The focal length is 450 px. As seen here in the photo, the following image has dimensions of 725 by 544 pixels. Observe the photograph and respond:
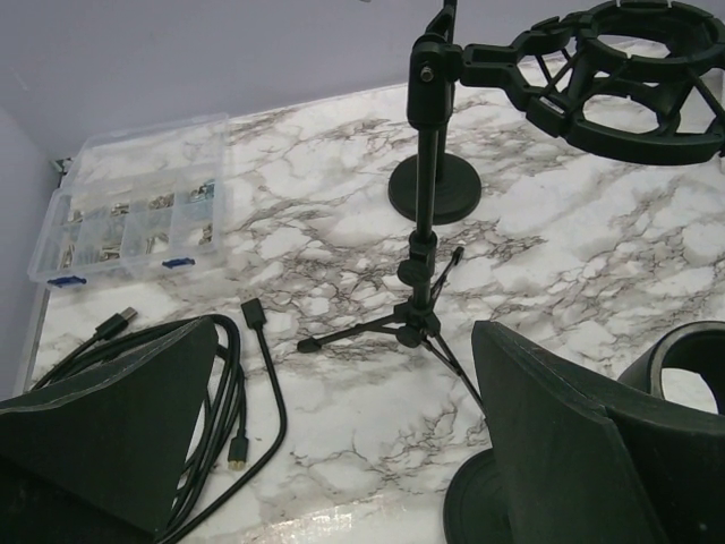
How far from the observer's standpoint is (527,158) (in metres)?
0.557

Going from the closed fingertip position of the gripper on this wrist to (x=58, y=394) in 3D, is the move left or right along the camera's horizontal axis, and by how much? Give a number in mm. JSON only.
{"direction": "left", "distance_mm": 53}

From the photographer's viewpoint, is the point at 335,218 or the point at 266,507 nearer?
the point at 266,507

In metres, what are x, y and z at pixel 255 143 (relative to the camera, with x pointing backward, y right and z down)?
(-0.611, -0.152, -0.185)

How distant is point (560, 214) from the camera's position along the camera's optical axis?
1.647ft

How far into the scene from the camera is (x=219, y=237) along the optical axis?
1.571 feet

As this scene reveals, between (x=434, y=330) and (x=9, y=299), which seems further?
(x=9, y=299)

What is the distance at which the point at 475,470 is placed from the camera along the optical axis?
1.150ft

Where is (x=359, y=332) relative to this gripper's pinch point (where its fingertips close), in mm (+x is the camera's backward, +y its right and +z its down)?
(-248, 1, 30)

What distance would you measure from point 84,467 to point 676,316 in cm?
49.0

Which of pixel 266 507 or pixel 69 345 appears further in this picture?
pixel 69 345

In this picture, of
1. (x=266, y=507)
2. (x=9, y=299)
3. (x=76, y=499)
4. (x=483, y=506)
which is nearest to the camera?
(x=76, y=499)

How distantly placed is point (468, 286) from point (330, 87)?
387 millimetres

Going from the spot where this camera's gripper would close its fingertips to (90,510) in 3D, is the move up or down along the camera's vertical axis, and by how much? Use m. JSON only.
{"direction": "down", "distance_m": 0.023}

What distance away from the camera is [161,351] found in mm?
112

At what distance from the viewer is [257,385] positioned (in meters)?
0.413

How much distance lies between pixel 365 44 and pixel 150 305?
0.448 metres

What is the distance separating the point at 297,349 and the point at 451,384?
0.147 m

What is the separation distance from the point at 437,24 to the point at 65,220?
1.689ft

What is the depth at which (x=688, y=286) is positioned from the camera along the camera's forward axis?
0.440 metres

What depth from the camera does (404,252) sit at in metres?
0.488

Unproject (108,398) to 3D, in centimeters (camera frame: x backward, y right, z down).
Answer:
(-8.5, -5.0, 2.3)

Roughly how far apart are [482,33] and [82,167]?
0.598 metres

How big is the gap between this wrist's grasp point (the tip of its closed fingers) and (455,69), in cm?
12.6

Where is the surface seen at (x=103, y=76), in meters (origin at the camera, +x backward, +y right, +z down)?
(-0.572, -0.342, -0.262)

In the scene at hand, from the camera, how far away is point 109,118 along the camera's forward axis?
62.0 centimetres

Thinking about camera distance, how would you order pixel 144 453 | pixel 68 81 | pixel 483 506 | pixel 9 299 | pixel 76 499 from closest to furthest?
pixel 76 499 < pixel 144 453 < pixel 483 506 < pixel 9 299 < pixel 68 81
